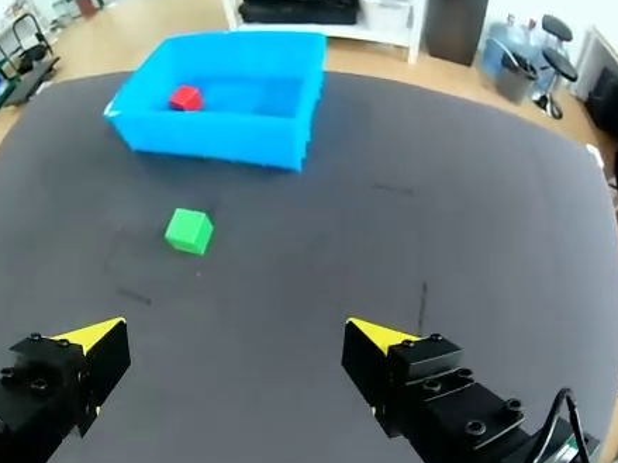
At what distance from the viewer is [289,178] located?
11.65 inches

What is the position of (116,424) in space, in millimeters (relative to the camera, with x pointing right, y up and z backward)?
(-161, -180, -185)

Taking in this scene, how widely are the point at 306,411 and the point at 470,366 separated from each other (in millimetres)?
146

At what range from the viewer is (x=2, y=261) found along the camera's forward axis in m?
0.244

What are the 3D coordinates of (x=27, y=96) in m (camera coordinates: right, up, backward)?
(-2.259, 1.148, -1.436)

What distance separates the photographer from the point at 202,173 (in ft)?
0.987

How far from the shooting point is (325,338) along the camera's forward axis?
0.230 metres

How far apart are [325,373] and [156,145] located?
11.57 inches

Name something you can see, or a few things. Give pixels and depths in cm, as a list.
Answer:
- blue box [213,144]: 28.0 cm
- green cube [189,231]: 24.0 cm

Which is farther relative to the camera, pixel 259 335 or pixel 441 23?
pixel 441 23

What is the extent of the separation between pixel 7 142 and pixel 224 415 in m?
0.655

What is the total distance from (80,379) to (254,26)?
195.0 cm

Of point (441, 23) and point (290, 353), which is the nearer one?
point (290, 353)

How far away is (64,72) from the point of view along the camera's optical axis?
1657mm

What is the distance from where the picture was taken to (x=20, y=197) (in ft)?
0.952

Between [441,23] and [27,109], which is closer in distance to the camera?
[27,109]

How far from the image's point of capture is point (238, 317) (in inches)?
9.32

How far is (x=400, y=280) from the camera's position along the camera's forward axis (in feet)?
0.820
